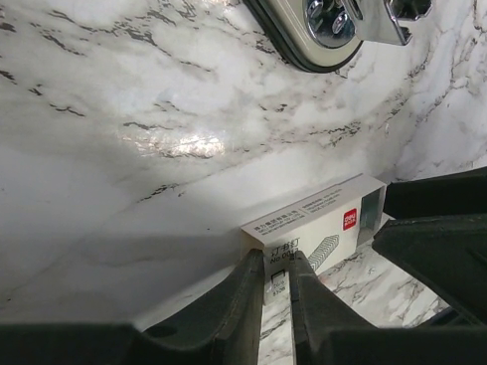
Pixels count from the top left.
Input: Is the closest approach of the TCP's axis to the small white staple box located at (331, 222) within 1 centimetre? (yes/no)
Output: no
Input: What's the camera depth reading for the small white staple box?
Output: About 16.0 centimetres from the camera.
